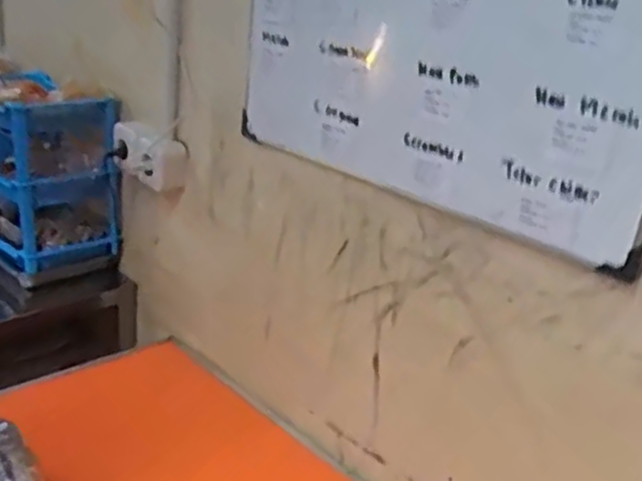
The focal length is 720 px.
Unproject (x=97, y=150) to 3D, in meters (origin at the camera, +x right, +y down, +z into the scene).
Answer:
(-0.454, -0.182, 1.443)

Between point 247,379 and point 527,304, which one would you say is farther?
point 247,379

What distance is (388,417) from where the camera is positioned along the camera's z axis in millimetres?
967

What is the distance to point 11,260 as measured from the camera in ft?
4.182

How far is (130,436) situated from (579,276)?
23.01 inches

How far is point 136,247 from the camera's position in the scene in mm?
1430

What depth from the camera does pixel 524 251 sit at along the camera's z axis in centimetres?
77.9

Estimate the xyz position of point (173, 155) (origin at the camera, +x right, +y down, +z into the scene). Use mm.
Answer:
(-243, -140, 1179)

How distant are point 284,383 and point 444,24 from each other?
1.883 ft

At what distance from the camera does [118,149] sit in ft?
4.190

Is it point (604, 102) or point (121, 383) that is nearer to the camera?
point (604, 102)

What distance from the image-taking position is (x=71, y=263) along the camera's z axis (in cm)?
135.2

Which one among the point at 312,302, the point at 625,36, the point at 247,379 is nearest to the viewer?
the point at 625,36

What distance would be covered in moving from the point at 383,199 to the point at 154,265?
62.5cm

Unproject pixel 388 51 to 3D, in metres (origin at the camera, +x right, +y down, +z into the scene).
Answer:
(0.079, -0.219, 0.841)

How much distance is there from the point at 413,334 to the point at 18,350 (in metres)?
0.734

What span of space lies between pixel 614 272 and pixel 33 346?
0.989m

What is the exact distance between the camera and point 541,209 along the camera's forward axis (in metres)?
0.739

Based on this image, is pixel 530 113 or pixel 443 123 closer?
pixel 530 113

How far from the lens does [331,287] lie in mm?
986

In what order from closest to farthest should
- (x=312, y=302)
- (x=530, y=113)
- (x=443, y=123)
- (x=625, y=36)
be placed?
(x=625, y=36) → (x=530, y=113) → (x=443, y=123) → (x=312, y=302)

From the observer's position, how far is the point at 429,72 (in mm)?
791
